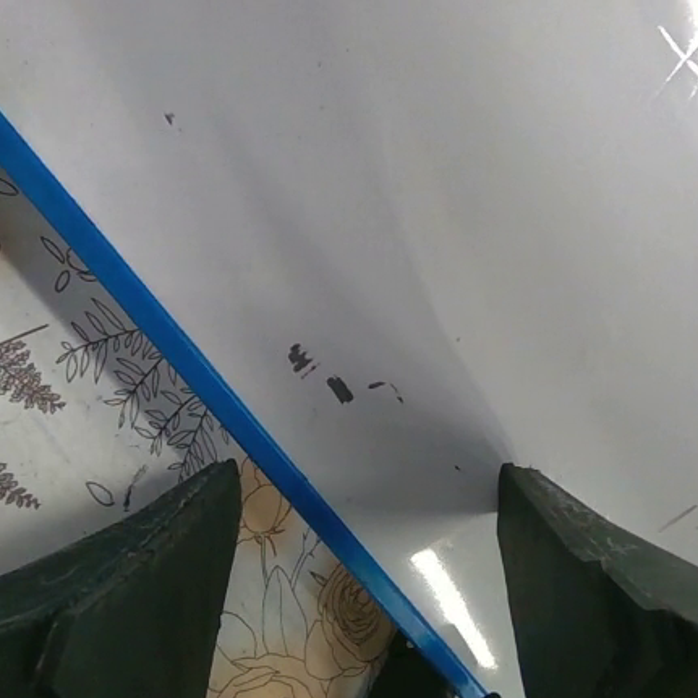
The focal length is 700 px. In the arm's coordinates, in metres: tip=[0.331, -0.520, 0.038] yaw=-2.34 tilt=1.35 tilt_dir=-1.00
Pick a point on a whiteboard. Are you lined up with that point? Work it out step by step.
Whiteboard: pixel (638, 238)
Where the gripper would land if it went straight down: (362, 483)
Offset right in the picture ≈ 0.027 m
Offset up in the picture ≈ 0.050 m
Picture right, in the arm's axes = (cos(yaw), sin(yaw)) = (cos(-2.34), sin(-2.34)) = (-0.696, -0.718)
Picture up, in the arm's axes = (-sin(yaw), cos(yaw)) = (0.718, -0.696)
Move = offset right · picture right + offset up · picture up = 0.027 · (-0.696, -0.718) + 0.050 · (0.718, -0.696) = (0.017, -0.054) m
Goal = tip + move = (0.331, -0.520) + (0.017, -0.054) = (0.348, -0.574) m
Distance to move = √(0.017² + (-0.054)²) = 0.057 m
Lined up (within 0.02 m)? 0.057 ≥ 0.02, so no
